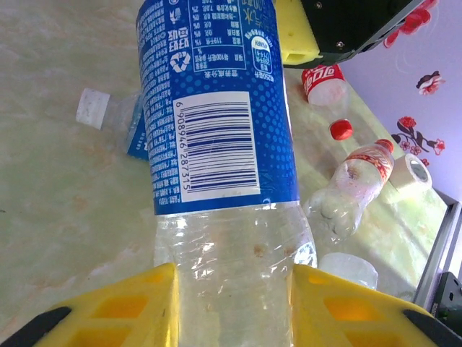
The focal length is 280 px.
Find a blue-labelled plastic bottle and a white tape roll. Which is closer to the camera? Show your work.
Blue-labelled plastic bottle: at (217, 108), depth ~ 8.6 cm
White tape roll: at (411, 174), depth ~ 46.0 cm
Comparison: 8.6 < 46.0
Closer to the camera: blue-labelled plastic bottle
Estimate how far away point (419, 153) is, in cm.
59.9
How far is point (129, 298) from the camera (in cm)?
7.0
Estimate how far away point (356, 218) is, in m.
0.31
